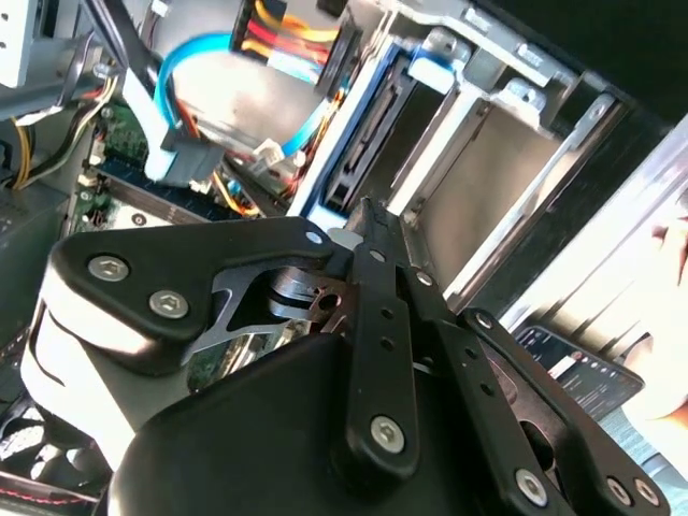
The point at (23, 398) vs the disk located at (359, 144): is the first one farther from the camera? (Y/N)
Answer:
Y
how far is it the point at (469, 335) to the disk located at (359, 144)
Answer:
The direct distance between the point at (469, 335) and the disk located at (359, 144) works out to 103 mm.
Work out how far the point at (469, 335) is from the camera's viewpoint.
Answer:
Measured from the camera, the point at (469, 335) is 102 mm away.
Compute the depth of the point at (458, 210) in camera coordinates.
Answer:
From where the picture was taken, the point at (458, 210) is about 281 mm away.
Depth of the point at (458, 54) from the viewer?
Answer:
In camera coordinates, the point at (458, 54) has a depth of 154 mm.
